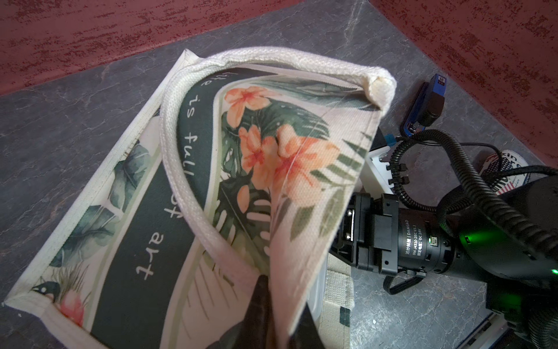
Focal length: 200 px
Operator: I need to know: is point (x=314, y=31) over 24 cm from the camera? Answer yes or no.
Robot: yes
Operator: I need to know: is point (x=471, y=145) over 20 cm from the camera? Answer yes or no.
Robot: yes
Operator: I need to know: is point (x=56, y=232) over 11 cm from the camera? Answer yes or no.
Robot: yes
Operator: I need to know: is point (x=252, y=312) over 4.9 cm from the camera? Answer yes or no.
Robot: yes
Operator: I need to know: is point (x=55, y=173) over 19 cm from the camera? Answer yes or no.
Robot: yes
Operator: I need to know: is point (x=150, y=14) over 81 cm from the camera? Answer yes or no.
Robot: no
